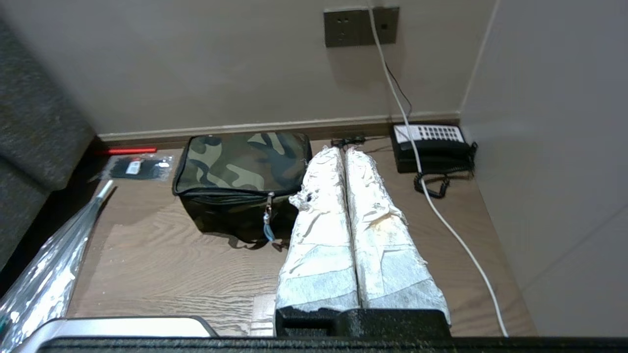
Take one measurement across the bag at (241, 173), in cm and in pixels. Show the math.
True span ~ 26.1 cm
Edge pixels: (227, 233), (251, 133)
Apparent span = sqrt((251 - 227)**2 + (233 - 133)**2) = 103 px
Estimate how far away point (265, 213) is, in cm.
71.9
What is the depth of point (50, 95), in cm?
81.9
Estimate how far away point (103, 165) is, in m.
1.027
